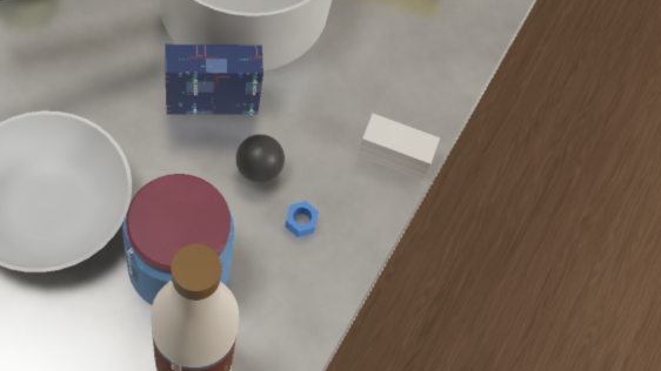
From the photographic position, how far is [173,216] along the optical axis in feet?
2.473

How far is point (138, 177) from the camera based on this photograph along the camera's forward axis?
2.858 ft

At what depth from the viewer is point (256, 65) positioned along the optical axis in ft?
2.793

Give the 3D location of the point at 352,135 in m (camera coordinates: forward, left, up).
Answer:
(0.916, -0.020, 0.045)

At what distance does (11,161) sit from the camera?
2.781 feet

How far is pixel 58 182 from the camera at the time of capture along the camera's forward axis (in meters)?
0.855

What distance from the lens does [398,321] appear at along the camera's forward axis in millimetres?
1737

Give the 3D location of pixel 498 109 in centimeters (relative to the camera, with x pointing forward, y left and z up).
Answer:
(194.5, -31.9, 14.5)

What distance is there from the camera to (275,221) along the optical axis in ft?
2.856

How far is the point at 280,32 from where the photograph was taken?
87.9 cm

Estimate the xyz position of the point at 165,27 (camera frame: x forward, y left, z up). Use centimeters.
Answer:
(94.0, 15.6, 14.9)

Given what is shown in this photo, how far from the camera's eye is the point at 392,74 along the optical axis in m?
0.950
